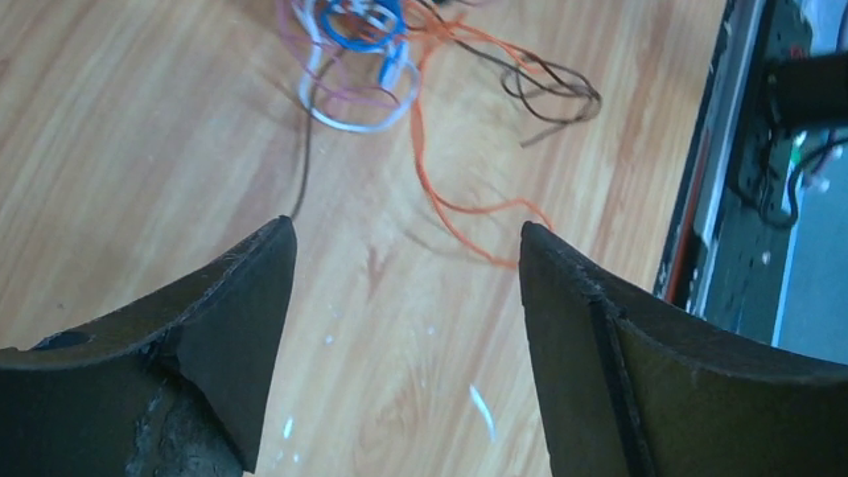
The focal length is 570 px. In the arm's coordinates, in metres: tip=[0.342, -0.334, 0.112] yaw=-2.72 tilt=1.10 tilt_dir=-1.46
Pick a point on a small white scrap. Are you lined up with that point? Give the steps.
Small white scrap: pixel (476, 395)
Spot straight below the gripper: (276, 233)
Gap right in the picture: about 0.111 m
Gap up in the picture: about -0.080 m
Picture right, in the arm's axes = (cos(yaw), sin(yaw)) = (cos(-2.72), sin(-2.72)) = (-0.912, -0.409)
Picture up, in the arm's axes = (-sin(yaw), cos(yaw)) = (0.409, -0.912)
Move = gap right * picture right + gap up * picture up = 0.111 * (-0.912, -0.409) + (-0.080) * (0.409, -0.912) = (-0.134, 0.028) m
Target = tip + move = (0.342, -0.334) + (-0.134, 0.028) = (0.208, -0.306) m
Distance to move = sqrt((-0.134)^2 + 0.028^2) = 0.137 m
Lined up (within 0.02 m)? 0.137 >= 0.02, so no
